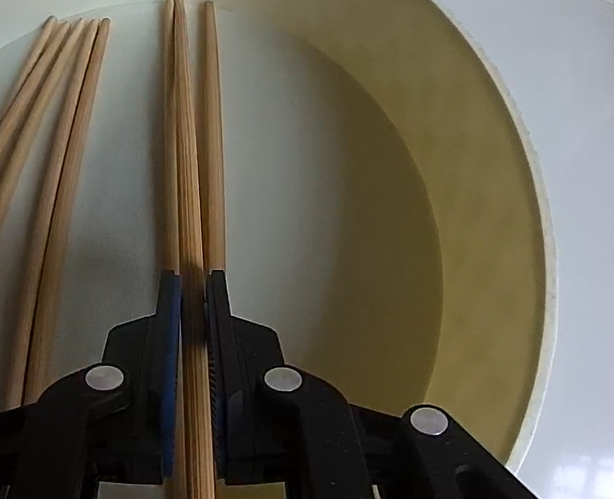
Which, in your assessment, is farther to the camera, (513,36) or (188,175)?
(513,36)

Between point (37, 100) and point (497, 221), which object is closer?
point (497, 221)

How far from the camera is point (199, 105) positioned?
174mm

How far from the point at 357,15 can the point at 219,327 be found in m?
0.12

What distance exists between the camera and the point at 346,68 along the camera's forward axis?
180mm

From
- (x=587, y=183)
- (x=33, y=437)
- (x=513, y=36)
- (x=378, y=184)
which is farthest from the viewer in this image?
(x=513, y=36)

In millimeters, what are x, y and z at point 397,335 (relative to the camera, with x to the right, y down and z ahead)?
(31, 29, 154)

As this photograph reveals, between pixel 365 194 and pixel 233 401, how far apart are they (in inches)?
4.12

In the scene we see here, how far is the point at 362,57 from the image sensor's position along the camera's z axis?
16.9cm

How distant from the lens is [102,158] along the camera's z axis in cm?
16.6

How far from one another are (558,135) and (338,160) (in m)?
0.13

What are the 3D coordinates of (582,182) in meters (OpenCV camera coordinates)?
(0.139, -0.026, 0.201)

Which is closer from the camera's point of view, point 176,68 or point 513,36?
point 176,68

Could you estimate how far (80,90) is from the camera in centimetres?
17.4

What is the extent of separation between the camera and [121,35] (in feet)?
0.61

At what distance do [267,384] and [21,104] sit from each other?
0.561 ft

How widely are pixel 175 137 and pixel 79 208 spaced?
0.05m

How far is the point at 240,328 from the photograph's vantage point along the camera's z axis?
100mm

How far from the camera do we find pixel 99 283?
152mm

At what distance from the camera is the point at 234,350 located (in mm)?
92

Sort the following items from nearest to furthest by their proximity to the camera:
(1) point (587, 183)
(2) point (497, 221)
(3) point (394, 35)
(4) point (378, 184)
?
(2) point (497, 221) < (3) point (394, 35) < (4) point (378, 184) < (1) point (587, 183)

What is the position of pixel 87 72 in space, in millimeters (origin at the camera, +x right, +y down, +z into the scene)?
(-94, -77, 176)
